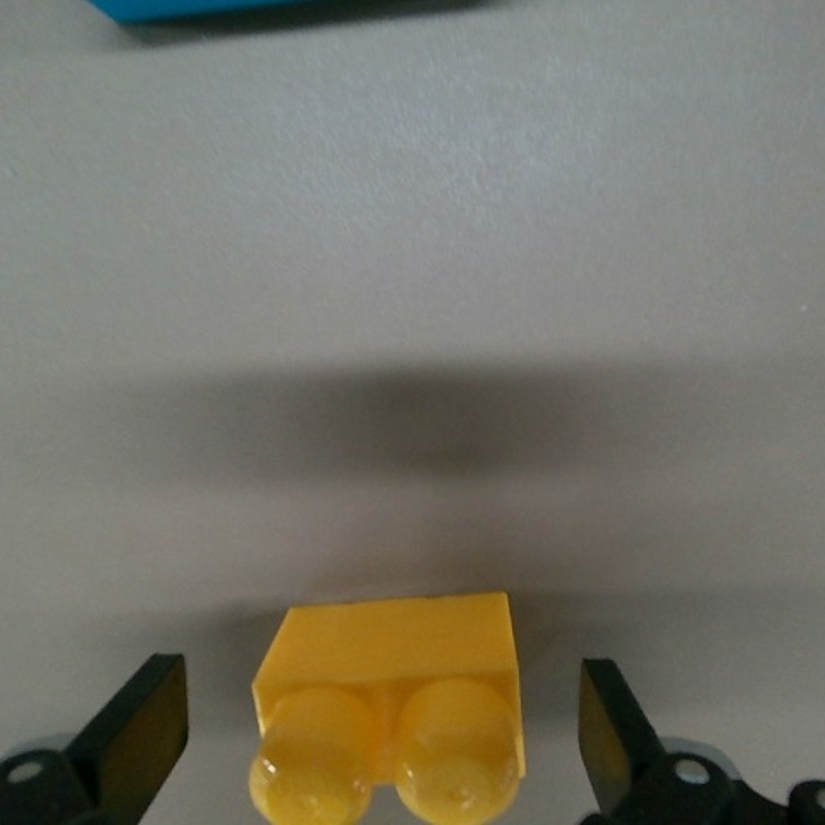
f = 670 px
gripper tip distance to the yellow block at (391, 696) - 0.011 metres
